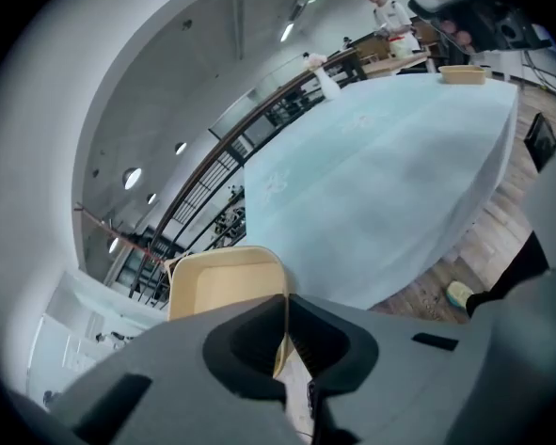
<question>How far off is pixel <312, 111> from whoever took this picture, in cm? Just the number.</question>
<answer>73.0</answer>
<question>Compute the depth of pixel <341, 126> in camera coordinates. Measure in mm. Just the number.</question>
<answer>383</answer>
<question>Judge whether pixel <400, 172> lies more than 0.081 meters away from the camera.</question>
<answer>yep</answer>
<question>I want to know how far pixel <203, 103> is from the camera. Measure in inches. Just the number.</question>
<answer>154.9</answer>
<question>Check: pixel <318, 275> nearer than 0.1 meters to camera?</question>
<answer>nope</answer>
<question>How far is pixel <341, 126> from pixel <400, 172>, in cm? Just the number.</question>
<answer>31.0</answer>
